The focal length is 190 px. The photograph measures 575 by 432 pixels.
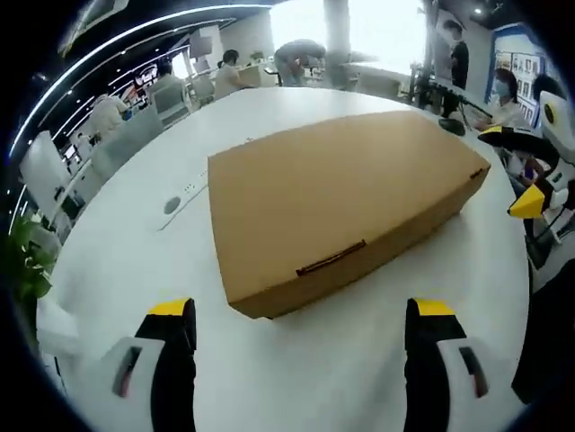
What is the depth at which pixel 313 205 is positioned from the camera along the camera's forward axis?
0.459 ft

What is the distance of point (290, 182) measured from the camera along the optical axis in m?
0.158

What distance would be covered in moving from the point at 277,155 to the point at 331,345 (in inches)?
7.64

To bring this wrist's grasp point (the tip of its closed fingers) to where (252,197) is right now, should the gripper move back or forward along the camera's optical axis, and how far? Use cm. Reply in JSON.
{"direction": "forward", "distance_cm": 2.6}

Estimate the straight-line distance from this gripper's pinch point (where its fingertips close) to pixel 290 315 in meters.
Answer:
0.065

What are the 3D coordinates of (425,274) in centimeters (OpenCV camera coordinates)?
(15.4, 6.6, 18.3)

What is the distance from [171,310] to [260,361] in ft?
0.369

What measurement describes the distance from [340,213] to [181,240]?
223 millimetres

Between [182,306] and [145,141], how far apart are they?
41.17 inches

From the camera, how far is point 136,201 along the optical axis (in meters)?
0.305

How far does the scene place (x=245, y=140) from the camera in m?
0.406

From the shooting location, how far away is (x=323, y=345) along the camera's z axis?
0.491 ft

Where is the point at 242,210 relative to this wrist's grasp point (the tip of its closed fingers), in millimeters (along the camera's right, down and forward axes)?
(-40, -58, 19)

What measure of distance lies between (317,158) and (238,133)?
355 millimetres

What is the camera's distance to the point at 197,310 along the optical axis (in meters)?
0.174

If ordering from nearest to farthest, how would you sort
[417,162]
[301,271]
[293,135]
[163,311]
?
[163,311] < [301,271] < [417,162] < [293,135]

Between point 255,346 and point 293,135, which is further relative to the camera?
point 293,135

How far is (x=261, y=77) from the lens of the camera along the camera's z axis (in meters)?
2.955

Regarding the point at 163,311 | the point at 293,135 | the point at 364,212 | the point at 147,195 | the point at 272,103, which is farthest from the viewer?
the point at 272,103

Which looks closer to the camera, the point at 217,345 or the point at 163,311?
the point at 163,311

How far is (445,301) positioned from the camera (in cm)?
15.6

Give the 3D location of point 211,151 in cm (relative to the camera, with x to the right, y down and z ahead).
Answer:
(-19.8, -15.7, 39.0)

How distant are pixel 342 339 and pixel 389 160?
18.2 cm

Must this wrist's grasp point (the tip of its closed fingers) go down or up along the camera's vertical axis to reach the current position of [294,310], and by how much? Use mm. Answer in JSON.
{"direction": "down", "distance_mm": 38}

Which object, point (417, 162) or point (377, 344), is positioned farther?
point (417, 162)

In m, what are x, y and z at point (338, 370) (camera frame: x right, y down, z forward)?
(0.038, 0.139, 0.131)

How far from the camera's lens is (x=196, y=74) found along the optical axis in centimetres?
219.1
